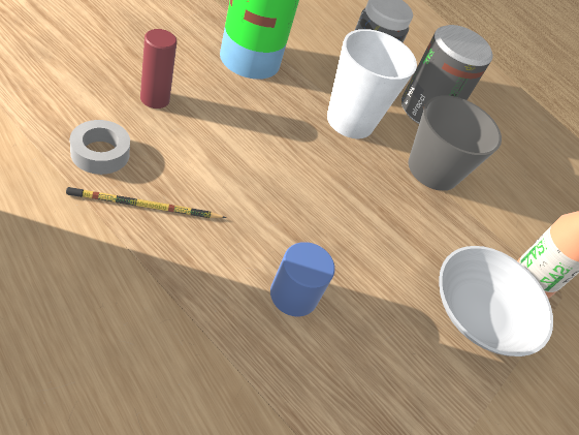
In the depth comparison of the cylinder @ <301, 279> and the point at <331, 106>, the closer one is the cylinder @ <301, 279>.
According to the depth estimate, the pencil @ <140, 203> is 20.9 inches from the camera.
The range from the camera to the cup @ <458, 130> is 26.0 inches.
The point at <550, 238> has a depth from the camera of 21.4 inches.
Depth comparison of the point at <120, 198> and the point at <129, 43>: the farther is the point at <129, 43>.
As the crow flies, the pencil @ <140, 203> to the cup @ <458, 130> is 14.5 inches.
